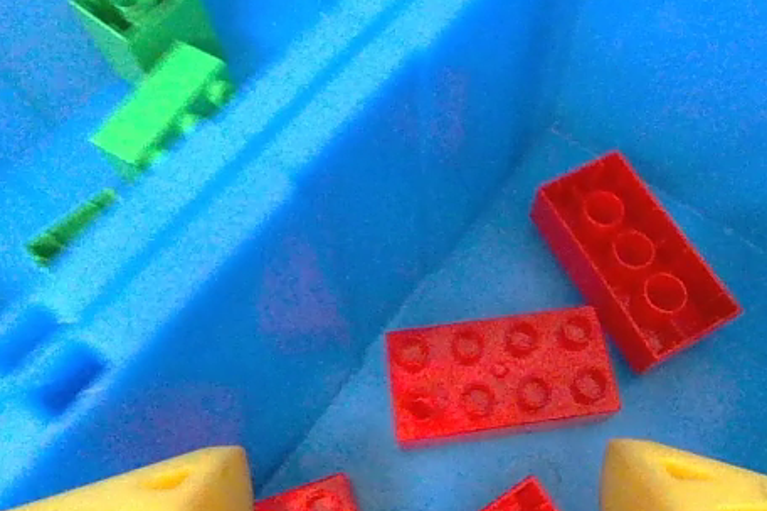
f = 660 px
the red plastic brick at (x=616, y=242) width (real):
3 centimetres
the red plastic brick at (x=616, y=242) maximum length:
6 centimetres
est. distance the red plastic brick at (x=616, y=242) to the green lego at (x=187, y=88):
15 centimetres
